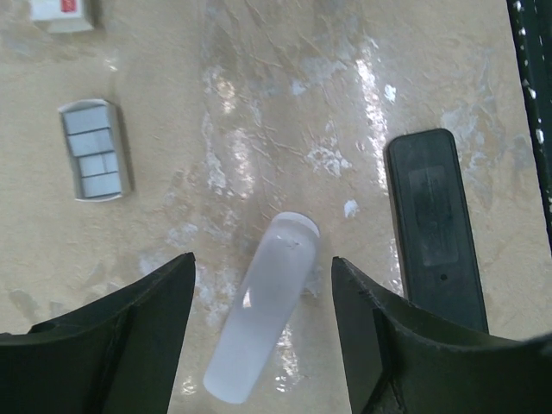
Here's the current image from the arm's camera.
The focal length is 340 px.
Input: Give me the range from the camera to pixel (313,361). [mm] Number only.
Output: 209
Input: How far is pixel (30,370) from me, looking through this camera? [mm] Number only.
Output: 50
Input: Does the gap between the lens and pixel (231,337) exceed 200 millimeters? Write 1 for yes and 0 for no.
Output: 0
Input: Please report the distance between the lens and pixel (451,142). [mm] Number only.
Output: 185
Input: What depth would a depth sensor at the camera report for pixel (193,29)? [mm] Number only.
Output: 198
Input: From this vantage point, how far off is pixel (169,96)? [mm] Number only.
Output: 202
